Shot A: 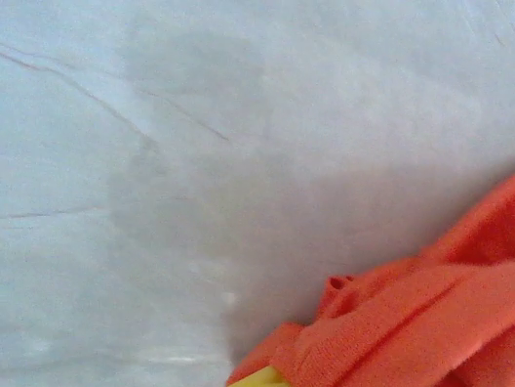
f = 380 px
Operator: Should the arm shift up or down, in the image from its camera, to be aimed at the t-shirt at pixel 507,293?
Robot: up
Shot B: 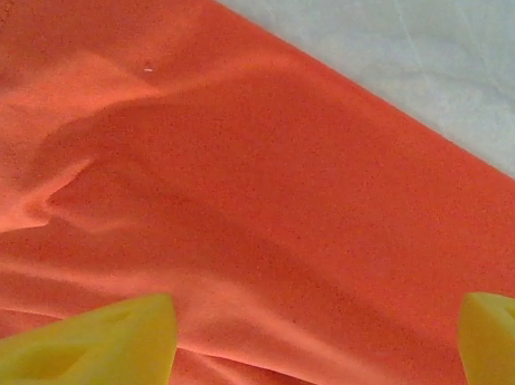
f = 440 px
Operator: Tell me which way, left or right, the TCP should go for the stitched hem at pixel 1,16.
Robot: left
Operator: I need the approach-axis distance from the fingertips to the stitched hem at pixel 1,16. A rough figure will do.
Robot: ~8 cm
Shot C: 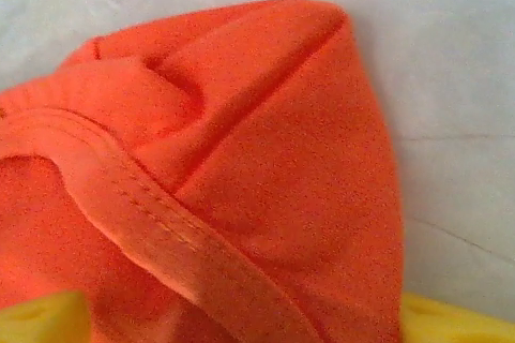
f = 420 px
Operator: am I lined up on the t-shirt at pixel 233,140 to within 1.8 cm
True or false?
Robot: false
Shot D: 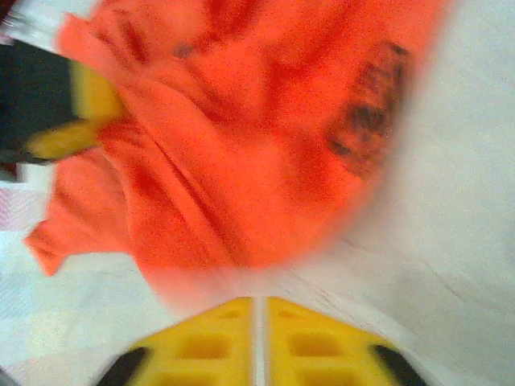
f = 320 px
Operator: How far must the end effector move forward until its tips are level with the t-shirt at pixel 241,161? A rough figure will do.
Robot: ~10 cm
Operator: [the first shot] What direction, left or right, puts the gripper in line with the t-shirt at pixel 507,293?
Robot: right
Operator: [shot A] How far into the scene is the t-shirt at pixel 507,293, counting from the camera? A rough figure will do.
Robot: ~8 cm
